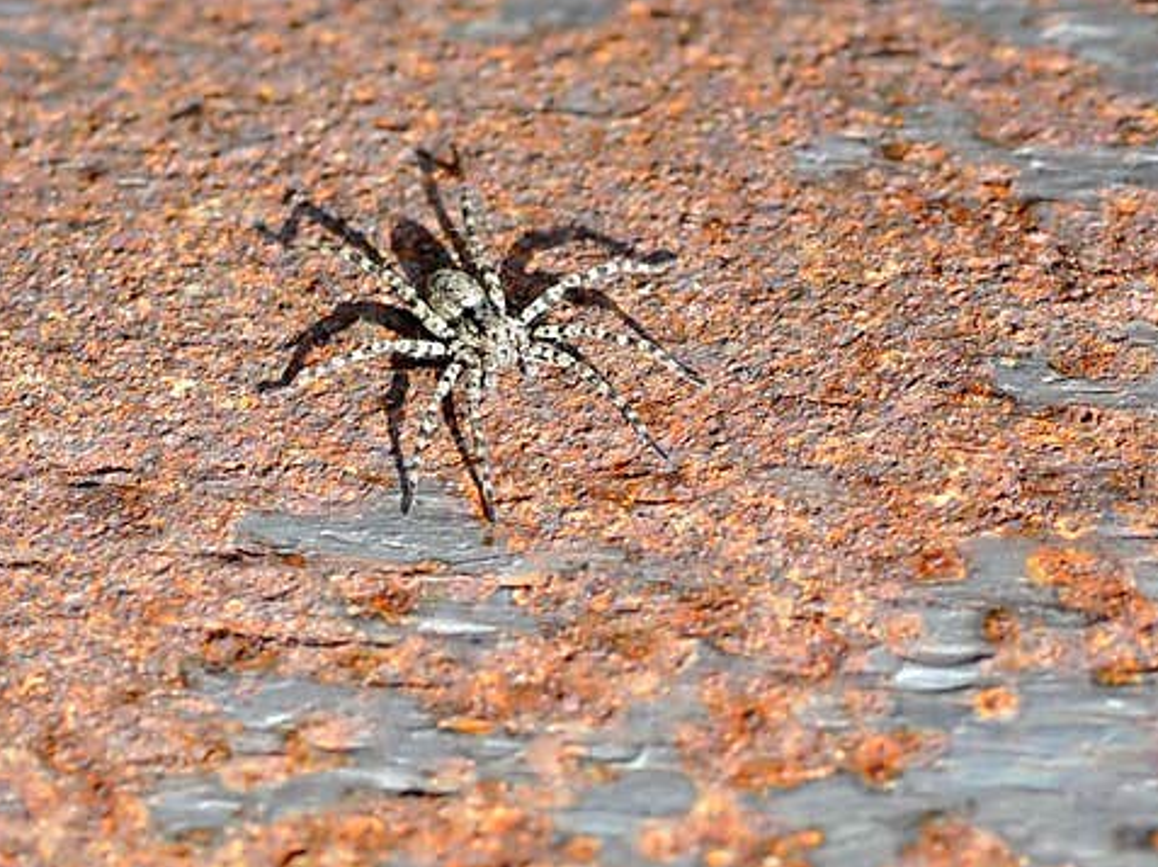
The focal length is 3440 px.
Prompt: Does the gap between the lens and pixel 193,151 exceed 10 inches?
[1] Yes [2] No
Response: [2] No

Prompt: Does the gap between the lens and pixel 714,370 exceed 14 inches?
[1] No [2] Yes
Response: [1] No

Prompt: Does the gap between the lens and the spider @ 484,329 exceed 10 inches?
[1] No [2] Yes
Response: [1] No

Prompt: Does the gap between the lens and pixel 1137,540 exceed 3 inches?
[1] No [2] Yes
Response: [2] Yes

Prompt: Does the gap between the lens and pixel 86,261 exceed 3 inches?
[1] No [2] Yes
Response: [2] Yes

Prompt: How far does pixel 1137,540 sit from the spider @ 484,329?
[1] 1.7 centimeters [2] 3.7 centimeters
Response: [2] 3.7 centimeters

